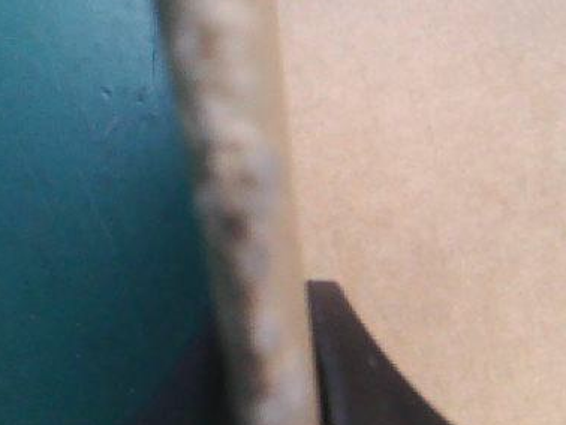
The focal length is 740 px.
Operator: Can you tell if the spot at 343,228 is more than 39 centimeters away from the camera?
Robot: no
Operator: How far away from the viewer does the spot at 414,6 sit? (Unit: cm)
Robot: ~21 centimeters
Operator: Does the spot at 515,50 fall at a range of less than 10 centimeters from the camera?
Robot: no
